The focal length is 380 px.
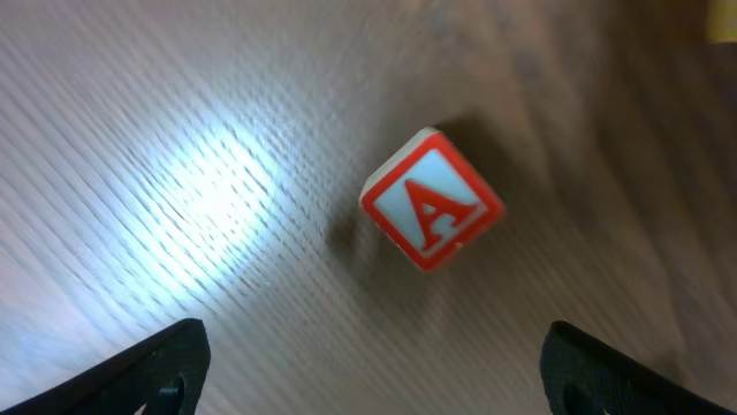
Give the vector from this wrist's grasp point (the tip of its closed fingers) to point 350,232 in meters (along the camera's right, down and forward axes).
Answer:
(-0.007, -0.025, 0.044)

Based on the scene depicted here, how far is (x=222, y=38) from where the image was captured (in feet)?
0.411

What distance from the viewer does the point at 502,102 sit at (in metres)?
0.124

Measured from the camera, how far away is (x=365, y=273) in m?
0.143

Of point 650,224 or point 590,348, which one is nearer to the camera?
point 590,348

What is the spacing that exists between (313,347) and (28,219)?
125 mm

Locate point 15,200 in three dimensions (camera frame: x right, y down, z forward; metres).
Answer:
(-0.140, -0.003, 0.146)

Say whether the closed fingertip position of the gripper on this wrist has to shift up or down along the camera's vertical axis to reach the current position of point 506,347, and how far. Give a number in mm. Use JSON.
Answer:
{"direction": "down", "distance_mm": 21}

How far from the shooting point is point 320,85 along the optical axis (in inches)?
5.00

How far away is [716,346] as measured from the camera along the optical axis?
0.462ft

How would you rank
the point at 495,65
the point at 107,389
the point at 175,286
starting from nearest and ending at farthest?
the point at 107,389 < the point at 495,65 < the point at 175,286

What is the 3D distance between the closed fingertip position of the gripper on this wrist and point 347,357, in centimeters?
6.5

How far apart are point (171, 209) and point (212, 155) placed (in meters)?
0.028

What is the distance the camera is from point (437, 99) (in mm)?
126

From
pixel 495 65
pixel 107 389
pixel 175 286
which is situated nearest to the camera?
pixel 107 389

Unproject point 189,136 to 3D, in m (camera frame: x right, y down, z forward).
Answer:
(-0.066, -0.026, 0.134)

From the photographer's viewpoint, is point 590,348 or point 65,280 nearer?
point 590,348

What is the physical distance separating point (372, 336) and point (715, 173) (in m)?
0.134

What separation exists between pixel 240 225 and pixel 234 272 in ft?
0.066

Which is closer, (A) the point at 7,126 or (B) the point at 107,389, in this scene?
(B) the point at 107,389

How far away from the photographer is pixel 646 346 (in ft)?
0.468

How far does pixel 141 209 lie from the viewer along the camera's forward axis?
14.3 centimetres

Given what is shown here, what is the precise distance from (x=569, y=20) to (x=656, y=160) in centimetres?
5.6

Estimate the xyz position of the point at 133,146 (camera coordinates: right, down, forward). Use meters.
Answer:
(-0.088, -0.023, 0.137)

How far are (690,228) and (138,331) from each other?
8.56 inches

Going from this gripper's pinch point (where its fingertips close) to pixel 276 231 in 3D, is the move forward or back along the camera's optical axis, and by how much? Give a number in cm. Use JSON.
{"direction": "forward", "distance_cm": 4.6}

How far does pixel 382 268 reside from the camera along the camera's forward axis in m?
0.142
